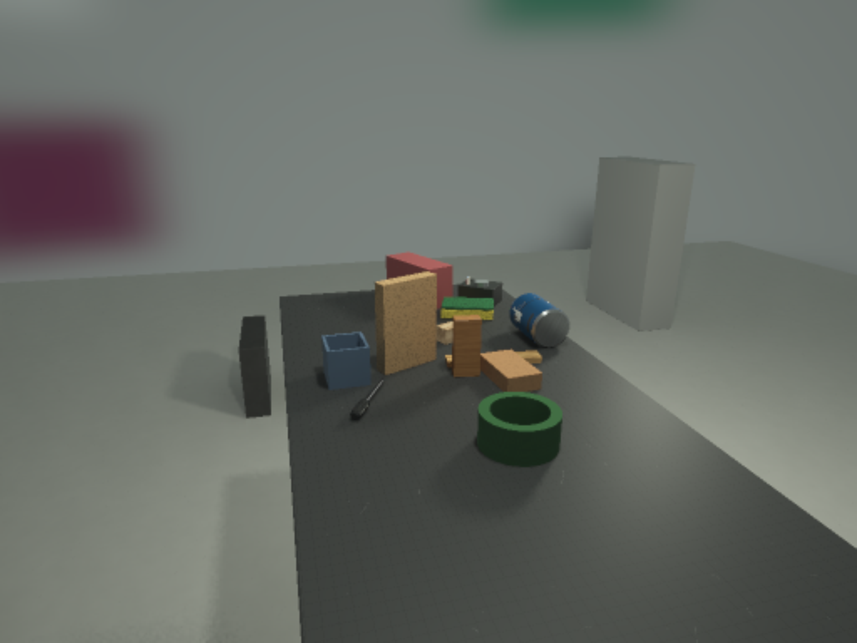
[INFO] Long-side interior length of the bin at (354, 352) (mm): 62
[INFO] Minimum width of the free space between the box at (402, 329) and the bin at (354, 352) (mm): 20
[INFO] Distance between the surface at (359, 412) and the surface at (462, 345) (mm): 210
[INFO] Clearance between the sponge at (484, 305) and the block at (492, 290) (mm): 13
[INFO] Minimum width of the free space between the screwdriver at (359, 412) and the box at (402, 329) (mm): 31
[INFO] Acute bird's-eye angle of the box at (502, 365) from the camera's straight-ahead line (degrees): 20
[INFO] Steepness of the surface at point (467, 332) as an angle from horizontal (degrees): 90
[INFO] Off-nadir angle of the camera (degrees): 71
